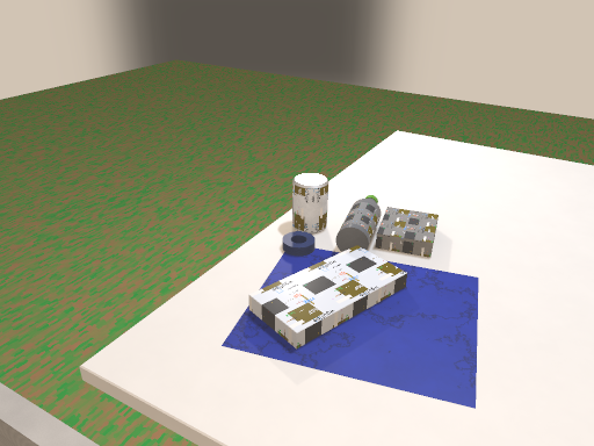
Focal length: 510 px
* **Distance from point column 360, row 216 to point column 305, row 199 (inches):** 5 inches
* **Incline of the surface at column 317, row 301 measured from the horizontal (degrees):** 0 deg
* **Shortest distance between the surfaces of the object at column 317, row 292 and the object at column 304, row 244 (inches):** 3 inches
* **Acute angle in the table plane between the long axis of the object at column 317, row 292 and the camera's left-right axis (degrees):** 40 deg
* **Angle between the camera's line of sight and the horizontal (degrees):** 28 deg
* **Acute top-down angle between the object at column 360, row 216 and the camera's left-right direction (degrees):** 72 deg
